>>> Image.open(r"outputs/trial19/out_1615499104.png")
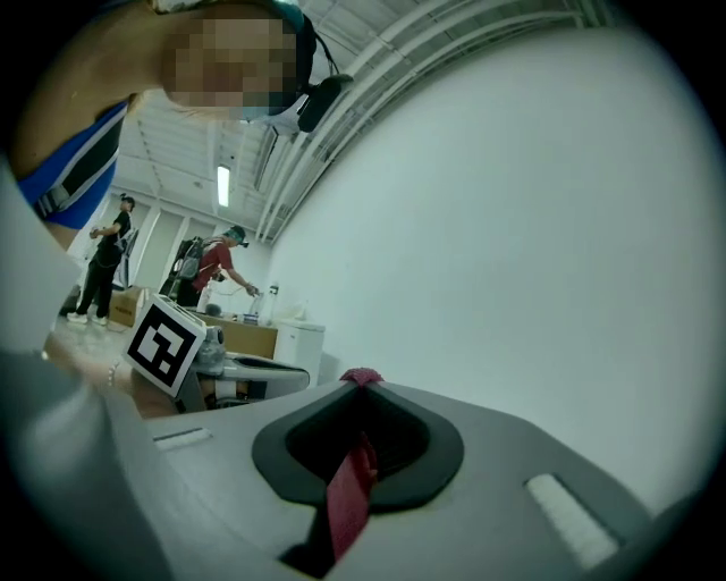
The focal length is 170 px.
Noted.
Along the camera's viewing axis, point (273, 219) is 302 centimeters out.
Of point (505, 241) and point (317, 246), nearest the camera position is point (505, 241).
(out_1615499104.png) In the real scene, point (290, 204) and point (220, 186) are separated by 129 centimeters, point to point.
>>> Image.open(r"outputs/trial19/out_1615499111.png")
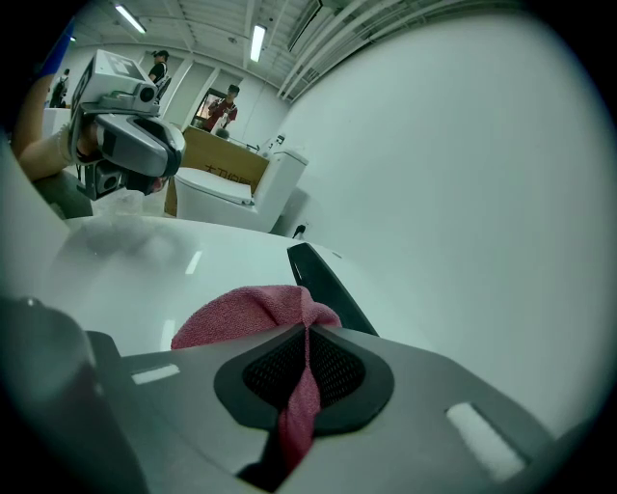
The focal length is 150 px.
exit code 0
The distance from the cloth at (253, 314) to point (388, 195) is 45 centimeters.
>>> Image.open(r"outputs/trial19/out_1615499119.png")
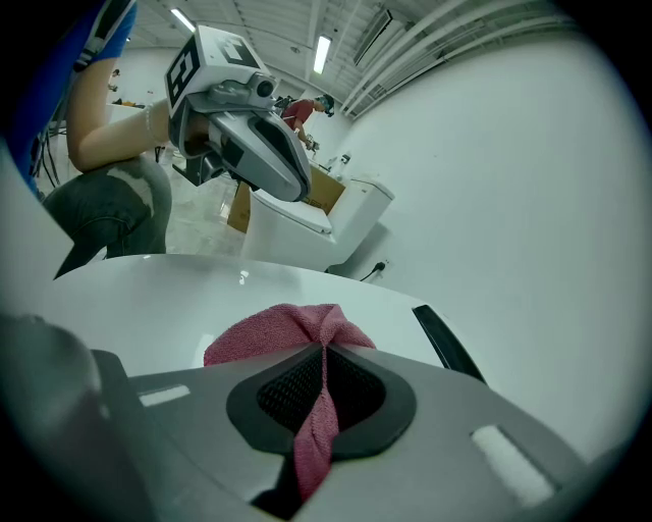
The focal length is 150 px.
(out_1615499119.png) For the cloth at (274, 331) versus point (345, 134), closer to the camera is the cloth at (274, 331).
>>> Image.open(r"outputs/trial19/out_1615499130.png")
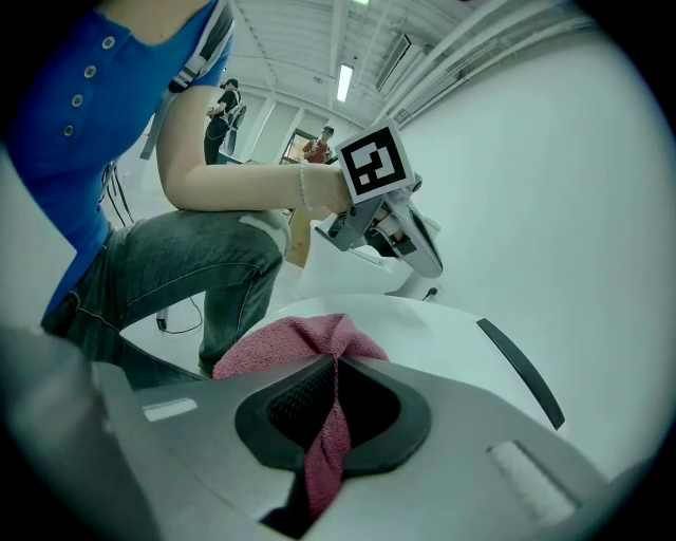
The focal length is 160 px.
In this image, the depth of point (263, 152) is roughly 333 centimeters.
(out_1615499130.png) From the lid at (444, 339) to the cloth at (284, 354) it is 24 centimeters.
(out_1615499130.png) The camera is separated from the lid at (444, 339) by 21 centimeters.
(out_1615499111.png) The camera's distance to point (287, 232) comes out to 82 centimeters.
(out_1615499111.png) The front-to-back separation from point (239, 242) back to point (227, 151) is 58 centimeters.
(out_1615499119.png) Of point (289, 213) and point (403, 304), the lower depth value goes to point (403, 304).
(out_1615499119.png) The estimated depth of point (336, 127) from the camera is 309 centimeters.
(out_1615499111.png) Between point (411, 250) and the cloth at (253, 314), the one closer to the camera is the cloth at (253, 314).
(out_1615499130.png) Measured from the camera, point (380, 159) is 12 centimeters away.
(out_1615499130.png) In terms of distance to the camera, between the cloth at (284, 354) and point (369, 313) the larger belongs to point (369, 313).
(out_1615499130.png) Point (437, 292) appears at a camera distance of 72 centimeters.
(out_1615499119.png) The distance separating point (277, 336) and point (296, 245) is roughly 61 centimeters.
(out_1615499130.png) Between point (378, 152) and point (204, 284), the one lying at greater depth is point (204, 284).
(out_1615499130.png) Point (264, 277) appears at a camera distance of 26 centimeters.
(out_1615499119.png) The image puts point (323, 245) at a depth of 71 centimeters.
